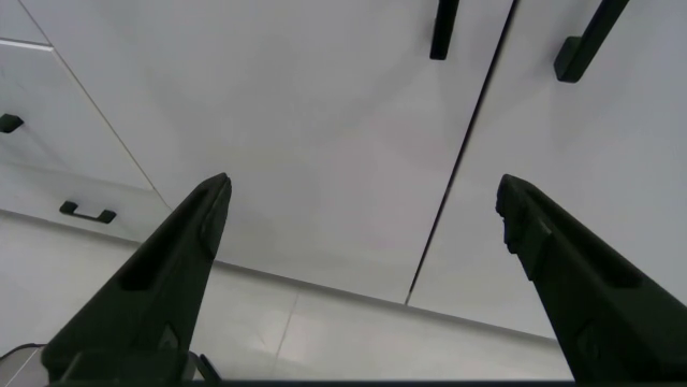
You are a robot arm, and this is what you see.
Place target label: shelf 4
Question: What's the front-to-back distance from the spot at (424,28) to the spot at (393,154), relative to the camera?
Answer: 3.7 in

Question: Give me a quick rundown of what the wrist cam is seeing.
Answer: The view is tilted and shows flat white cabinet fronts with dark handles above a pale, glossy floor. Two dark gripper fingers reach in from the lower left and lower right. Nothing is held between them.

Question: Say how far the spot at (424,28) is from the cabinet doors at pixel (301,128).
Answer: 5.7 in

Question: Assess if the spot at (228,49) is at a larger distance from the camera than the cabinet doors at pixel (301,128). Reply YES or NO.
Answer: NO

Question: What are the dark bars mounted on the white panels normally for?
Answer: Pulling doors or drawers open

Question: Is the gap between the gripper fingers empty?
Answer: Yes, nothing held

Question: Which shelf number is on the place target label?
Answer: The label says shelf 4.

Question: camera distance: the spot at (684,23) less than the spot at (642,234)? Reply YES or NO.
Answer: YES

